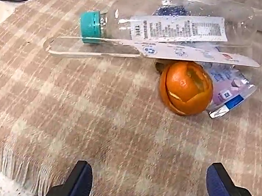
Prompt: Let's figure out how wide the orange peel seen at 186,88 is. (Unit: mm)
Response: ~49mm

Prompt: Camera-to-orange peel seen at 186,88 range in mm?
Response: ~185mm

